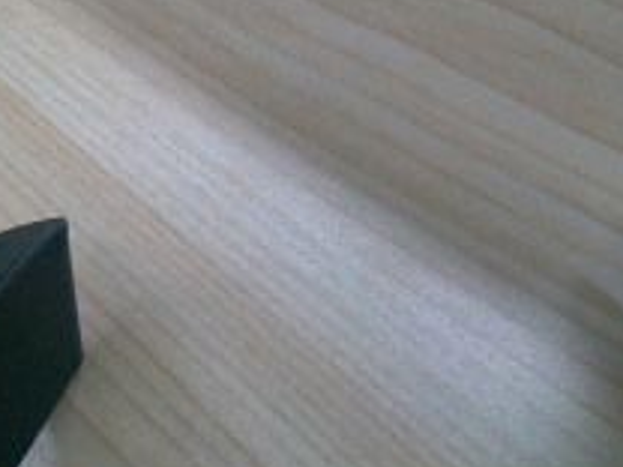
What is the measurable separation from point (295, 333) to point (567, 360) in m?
0.029

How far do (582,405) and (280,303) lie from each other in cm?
3.3

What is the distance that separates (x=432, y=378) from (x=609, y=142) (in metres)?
0.038

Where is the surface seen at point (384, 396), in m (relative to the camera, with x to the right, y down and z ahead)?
(0.008, 0.017, 0.068)

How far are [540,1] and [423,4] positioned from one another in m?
0.017

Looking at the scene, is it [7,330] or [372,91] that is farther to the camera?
[372,91]

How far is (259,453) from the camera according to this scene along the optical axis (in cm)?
6.5

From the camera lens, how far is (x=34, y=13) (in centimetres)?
9.0

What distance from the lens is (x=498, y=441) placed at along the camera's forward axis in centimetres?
6.6

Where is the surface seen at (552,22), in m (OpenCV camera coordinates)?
(0.034, -0.029, 0.089)

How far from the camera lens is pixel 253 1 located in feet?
0.297

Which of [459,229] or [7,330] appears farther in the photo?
[459,229]

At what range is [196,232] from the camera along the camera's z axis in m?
0.075

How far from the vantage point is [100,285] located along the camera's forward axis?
0.238 ft

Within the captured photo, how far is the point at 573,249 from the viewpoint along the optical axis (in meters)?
0.075

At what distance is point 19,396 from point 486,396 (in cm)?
4.4

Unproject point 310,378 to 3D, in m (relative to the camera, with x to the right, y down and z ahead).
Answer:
(0.000, 0.015, 0.068)

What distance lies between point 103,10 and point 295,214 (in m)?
0.042

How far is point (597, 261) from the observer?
7.4 centimetres

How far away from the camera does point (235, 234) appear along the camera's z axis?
7.5 cm
